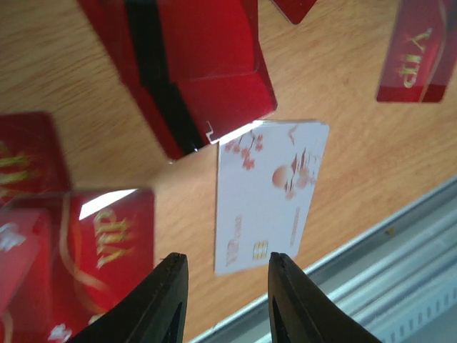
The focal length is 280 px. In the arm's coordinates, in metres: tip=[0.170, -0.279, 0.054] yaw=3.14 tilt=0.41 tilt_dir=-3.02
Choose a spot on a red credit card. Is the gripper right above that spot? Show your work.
Red credit card: pixel (32, 164)
Spot straight below the gripper: (192, 206)
Error right in the image ~ -0.059 m
Error up in the image ~ 0.030 m
Image right, in the arm's axes = (cos(yaw), sin(yaw)) = (cos(3.14), sin(3.14)) = (-1.000, 0.002)
Image up, in the arm's axes = (-sin(yaw), cos(yaw)) = (-0.002, -1.000)
Move = error right * image right + error up * image up = -0.059 * (-1.000, 0.002) + 0.030 * (-0.002, -1.000) = (0.059, -0.030) m
Target = tip + move = (0.170, -0.279) + (0.059, -0.030) = (0.229, -0.309) m
Distance to move = sqrt(0.059**2 + (-0.030)**2) = 0.066 m
Lined up (within 0.02 m)? 0.066 >= 0.02, so no
